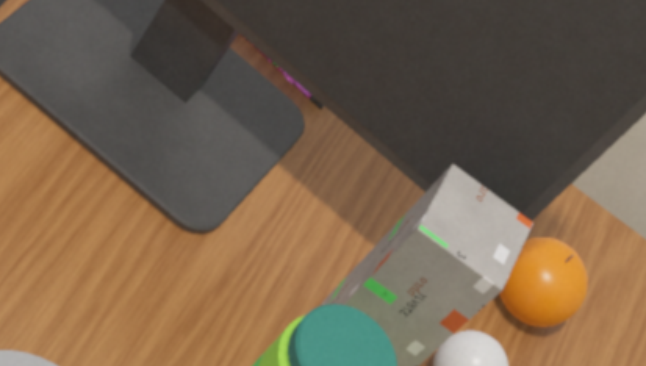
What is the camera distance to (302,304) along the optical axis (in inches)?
46.29

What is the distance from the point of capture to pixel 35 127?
1153 millimetres

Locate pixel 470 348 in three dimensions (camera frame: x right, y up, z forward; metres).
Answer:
(0.108, -0.122, 1.156)

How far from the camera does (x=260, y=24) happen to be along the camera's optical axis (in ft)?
3.67

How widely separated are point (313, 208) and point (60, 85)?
0.21m

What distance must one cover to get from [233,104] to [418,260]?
28.1 cm

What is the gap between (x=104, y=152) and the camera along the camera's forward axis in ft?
3.79

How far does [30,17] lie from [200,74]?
13.3 cm

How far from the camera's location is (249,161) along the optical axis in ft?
3.98

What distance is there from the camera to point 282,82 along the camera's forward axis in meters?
1.29

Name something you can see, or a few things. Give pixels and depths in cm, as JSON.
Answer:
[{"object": "monitor", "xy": [388, 22], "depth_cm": 106.1}]

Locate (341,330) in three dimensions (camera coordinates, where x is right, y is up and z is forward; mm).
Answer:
(12, -92, 983)

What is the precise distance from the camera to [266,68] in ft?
4.23

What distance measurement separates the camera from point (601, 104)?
101.2 cm
